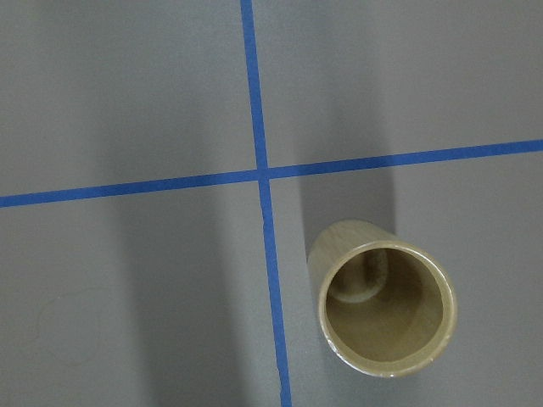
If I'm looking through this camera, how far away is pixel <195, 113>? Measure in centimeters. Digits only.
35.2
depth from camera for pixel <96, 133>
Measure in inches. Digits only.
14.0
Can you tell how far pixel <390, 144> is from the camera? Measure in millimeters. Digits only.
349
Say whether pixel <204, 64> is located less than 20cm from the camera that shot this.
nope
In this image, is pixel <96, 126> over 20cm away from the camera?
yep
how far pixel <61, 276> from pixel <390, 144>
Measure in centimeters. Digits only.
32.6
